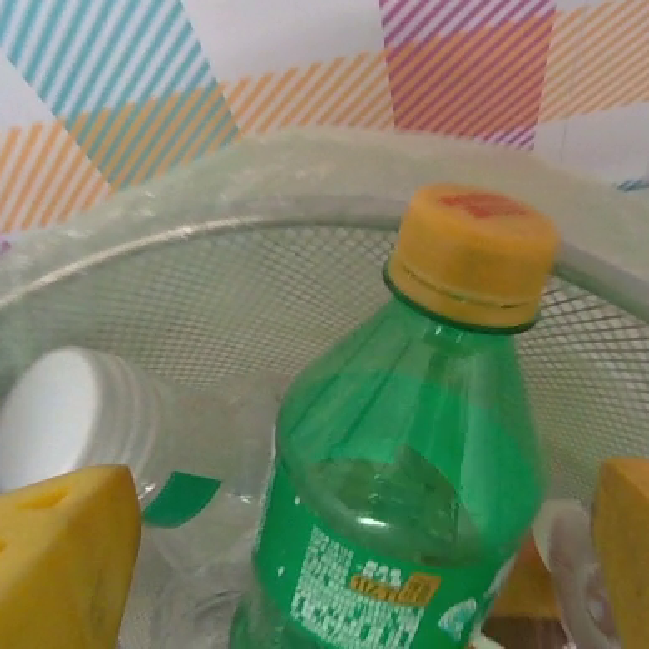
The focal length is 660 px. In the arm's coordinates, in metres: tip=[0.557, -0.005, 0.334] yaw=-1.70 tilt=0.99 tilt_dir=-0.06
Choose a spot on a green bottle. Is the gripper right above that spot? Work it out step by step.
Green bottle: pixel (403, 483)
Going straight down, the gripper lands at: (381, 529)
Offset right in the picture ≈ 0.004 m
Offset up in the picture ≈ 0.008 m
Picture right, in the arm's axes = (cos(yaw), sin(yaw)) = (cos(-1.70), sin(-1.70)) = (-0.129, -0.992)
Picture up, in the arm's axes = (-sin(yaw), cos(yaw)) = (0.992, -0.129)
Move = offset right · picture right + offset up · picture up = 0.004 · (-0.129, -0.992) + 0.008 · (0.992, -0.129) = (0.007, -0.005) m
Goal = tip + move = (0.557, -0.005) + (0.007, -0.005) = (0.564, -0.010) m
Length of the move = √(0.007² + (-0.005)²) = 0.009 m
Lined up (within 0.02 m)? 0.009 < 0.02, so yes
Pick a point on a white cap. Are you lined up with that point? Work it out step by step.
White cap: pixel (70, 425)
Going straight down, the gripper lands at: (381, 529)
Offset right in the picture ≈ -0.075 m
Offset up in the picture ≈ 0.026 m
Picture right, in the arm's axes = (cos(yaw), sin(yaw)) = (cos(-1.70), sin(-1.70)) = (-0.129, -0.992)
Picture up, in the arm's axes = (-sin(yaw), cos(yaw)) = (0.992, -0.129)
Move = offset right · picture right + offset up · picture up = -0.075 · (-0.129, -0.992) + 0.026 · (0.992, -0.129) = (0.035, 0.071) m
Goal = tip + move = (0.557, -0.005) + (0.035, 0.071) = (0.592, 0.066) m
Length of the move = √(0.035² + 0.071²) = 0.079 m
Lined up (within 0.02 m)? 0.079 ≥ 0.02, so no
